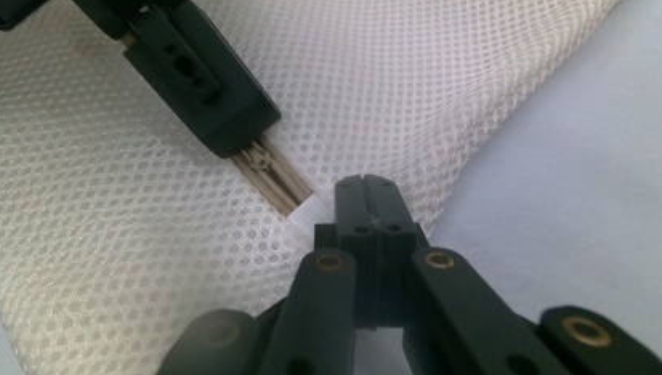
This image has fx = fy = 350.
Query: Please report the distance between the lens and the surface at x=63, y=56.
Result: 12.4 cm
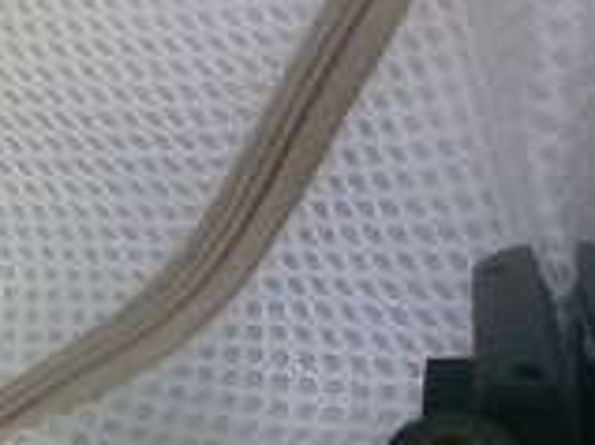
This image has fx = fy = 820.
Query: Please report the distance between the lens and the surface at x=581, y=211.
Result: 11.0 cm
